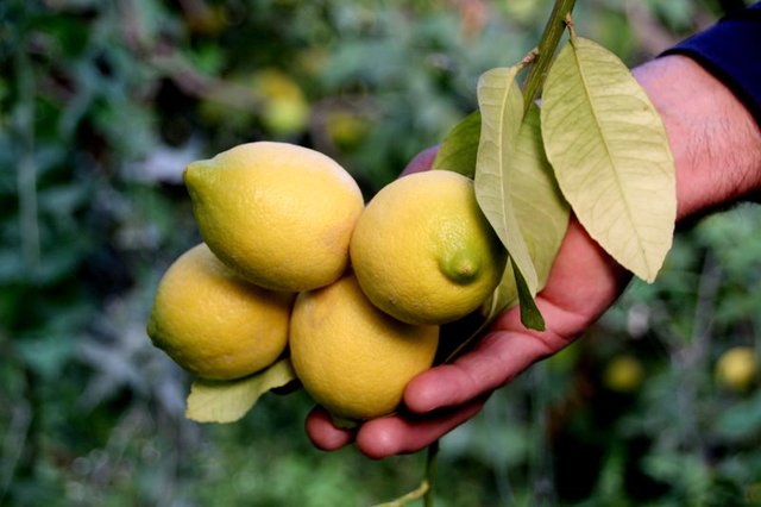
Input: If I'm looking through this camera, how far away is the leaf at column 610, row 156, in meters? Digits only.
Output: 0.569
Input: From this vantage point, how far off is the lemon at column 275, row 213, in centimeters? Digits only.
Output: 55.4
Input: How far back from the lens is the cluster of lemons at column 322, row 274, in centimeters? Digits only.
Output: 57.1
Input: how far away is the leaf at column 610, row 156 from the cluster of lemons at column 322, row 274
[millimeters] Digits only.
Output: 136
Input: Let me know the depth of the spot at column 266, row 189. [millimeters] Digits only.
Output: 553
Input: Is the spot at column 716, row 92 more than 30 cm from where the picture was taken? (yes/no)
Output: Yes.
